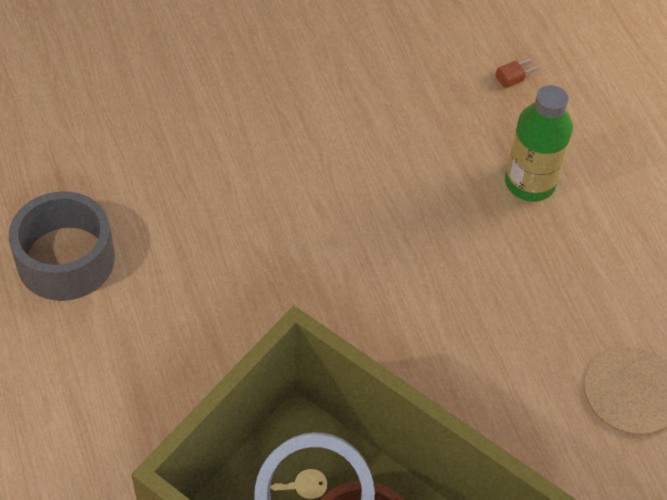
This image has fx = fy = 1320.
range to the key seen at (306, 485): 1.14 m
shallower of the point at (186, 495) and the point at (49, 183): the point at (186, 495)
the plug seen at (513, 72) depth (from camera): 1.41 m
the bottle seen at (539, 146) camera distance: 1.27 m
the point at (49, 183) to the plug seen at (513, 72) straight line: 0.50 m
